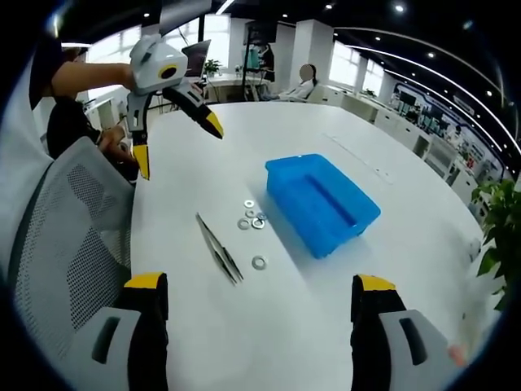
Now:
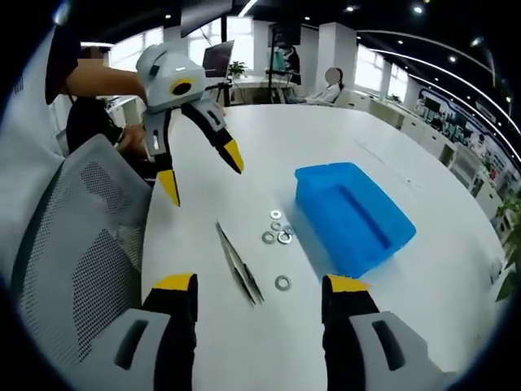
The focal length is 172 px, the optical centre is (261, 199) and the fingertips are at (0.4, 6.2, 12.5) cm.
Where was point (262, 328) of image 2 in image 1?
[244, 305]
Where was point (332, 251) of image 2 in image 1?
[303, 233]
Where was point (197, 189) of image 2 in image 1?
[176, 183]
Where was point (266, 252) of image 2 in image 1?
[242, 236]
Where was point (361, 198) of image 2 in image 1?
[328, 186]
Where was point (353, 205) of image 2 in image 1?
[321, 192]
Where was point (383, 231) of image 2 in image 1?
[349, 214]
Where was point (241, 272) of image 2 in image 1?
[221, 255]
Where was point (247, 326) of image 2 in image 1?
[229, 304]
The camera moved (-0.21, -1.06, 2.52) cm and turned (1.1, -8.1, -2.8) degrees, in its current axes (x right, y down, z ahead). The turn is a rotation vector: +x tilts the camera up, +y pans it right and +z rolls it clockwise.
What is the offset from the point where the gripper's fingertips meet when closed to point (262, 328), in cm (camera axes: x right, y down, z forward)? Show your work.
Same point in image 1: (244, 305)
Lens distortion: too large to triangulate
Estimated depth ≈ 13.7 cm
Right of the camera ≈ 0.1 cm
Down from the camera ≈ 12.9 cm
From the fingertips = (right, down, depth) − fingertips = (0.1, 12.9, 13.7) − (0.4, 6.2, 12.5) = (-0.3, 6.7, 1.2) cm
If I closed now, would that point be between the fingertips? no
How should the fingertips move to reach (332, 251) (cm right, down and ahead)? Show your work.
Same point in image 1: (303, 233)
Lens distortion: too large to triangulate
Estimated depth ≈ 19.3 cm
Right of the camera ≈ 8.7 cm
Down from the camera ≈ 6.4 cm
From the fingertips = (right, down, depth) − fingertips = (8.7, 6.4, 19.3) − (0.4, 6.2, 12.5) = (8.3, 0.2, 6.8) cm
If I closed now, would that point be between the fingertips? no
